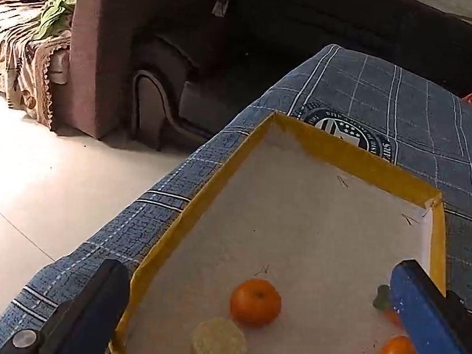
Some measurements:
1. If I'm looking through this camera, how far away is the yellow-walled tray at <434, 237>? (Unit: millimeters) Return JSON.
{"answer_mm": 348}
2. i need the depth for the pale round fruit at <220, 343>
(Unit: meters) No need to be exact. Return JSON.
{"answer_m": 0.21}
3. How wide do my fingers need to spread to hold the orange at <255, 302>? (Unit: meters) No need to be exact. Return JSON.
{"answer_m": 0.04}
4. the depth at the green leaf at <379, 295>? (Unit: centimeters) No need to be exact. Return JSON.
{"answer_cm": 30}
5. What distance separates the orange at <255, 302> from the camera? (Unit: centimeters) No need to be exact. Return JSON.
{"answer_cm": 24}
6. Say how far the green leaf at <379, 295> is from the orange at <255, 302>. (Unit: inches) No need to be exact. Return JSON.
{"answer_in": 5}
